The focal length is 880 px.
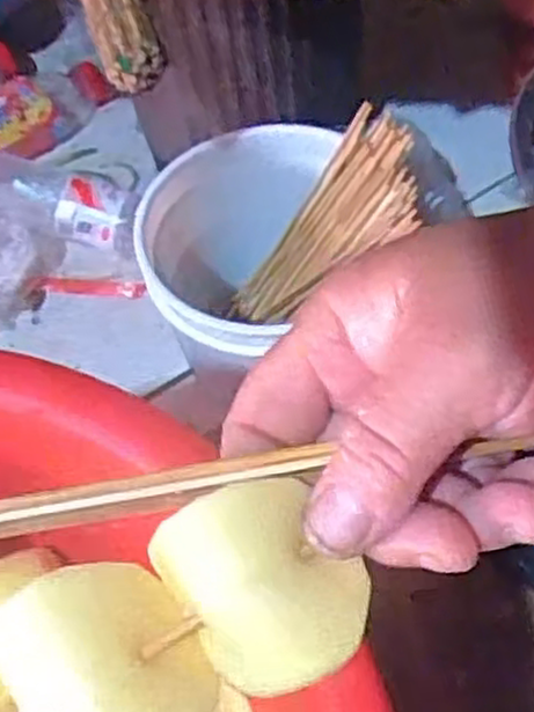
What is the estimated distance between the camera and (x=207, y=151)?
24.65 inches

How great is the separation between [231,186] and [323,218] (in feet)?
0.236

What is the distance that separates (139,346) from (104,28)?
1.065 ft

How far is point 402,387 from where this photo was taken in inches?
7.97

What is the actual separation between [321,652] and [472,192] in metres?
0.674

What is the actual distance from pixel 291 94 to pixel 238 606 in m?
0.642

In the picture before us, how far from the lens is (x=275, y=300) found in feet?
2.145

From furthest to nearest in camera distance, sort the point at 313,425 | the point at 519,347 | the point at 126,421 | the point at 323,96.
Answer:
the point at 323,96
the point at 126,421
the point at 313,425
the point at 519,347

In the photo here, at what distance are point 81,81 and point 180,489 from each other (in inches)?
30.44

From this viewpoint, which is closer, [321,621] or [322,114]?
[321,621]

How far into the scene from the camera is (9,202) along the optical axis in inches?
31.10

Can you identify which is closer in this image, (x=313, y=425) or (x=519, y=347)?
(x=519, y=347)

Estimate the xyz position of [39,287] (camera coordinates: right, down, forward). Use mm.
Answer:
(-190, -58, 779)

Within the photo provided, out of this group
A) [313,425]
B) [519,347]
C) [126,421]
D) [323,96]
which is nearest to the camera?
[519,347]

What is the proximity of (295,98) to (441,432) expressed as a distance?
64.0 cm

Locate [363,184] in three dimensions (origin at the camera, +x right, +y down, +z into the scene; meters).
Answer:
(0.067, -0.118, 0.607)

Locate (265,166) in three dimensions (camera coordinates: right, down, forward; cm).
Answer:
(0.0, -13.5, 63.6)

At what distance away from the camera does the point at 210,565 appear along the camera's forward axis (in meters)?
0.216

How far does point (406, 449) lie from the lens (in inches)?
7.95

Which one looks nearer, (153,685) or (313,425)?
(153,685)

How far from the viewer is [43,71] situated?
95.0 cm

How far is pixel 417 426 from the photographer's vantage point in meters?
0.201

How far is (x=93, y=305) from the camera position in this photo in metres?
0.784
